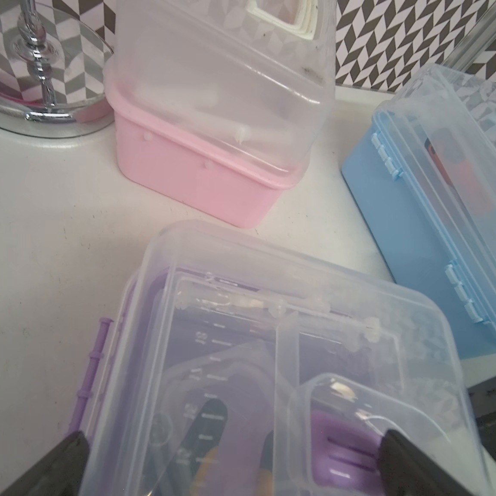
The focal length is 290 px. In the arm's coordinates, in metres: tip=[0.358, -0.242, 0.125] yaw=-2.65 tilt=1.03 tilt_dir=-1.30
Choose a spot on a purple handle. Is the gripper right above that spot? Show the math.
Purple handle: pixel (106, 321)
Spot straight below the gripper: (154, 440)
Error right in the picture ≈ -0.041 m
Error up in the picture ≈ 0.067 m
Picture right, in the arm's axes = (cos(yaw), sin(yaw)) = (cos(-2.65), sin(-2.65)) = (-0.882, -0.472)
Picture up, in the arm's axes = (-sin(yaw), cos(yaw)) = (0.472, -0.882)
Move = error right × picture right + error up × picture up = -0.041 × (-0.882, -0.472) + 0.067 × (0.472, -0.882) = (0.068, -0.040) m
Target = tip + move = (0.358, -0.242) + (0.068, -0.040) = (0.426, -0.282) m
Length of the move = √(0.068² + (-0.040)²) = 0.079 m
Lined up (within 0.02 m)? 0.079 ≥ 0.02, so no
